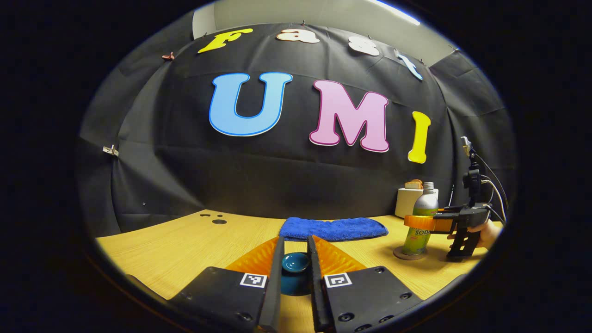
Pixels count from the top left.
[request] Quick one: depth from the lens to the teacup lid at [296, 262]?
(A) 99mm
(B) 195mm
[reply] A
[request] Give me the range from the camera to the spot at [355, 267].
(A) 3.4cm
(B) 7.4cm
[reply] B
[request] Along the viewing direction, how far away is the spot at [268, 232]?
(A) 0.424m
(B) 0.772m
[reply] A
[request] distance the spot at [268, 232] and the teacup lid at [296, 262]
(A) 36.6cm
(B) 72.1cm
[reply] A
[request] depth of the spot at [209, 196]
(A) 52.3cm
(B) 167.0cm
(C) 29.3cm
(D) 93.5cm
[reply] A
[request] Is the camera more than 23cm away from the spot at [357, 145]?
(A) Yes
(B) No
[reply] A
